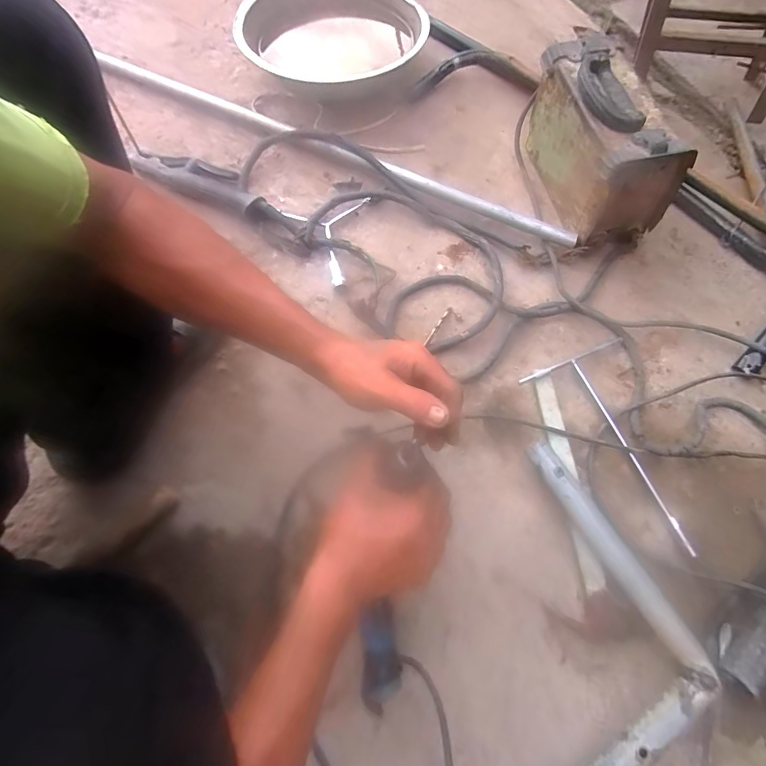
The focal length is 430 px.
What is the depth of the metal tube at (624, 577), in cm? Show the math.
Edges: (532, 446), (713, 685)
True span ≈ 34.6 cm
Apparent span = √((713 − 532)² + (685 − 446)²) = 300 px
Distance = focal length × true span / apparent span = 430 × 34.6 / 300 = 49.6 cm
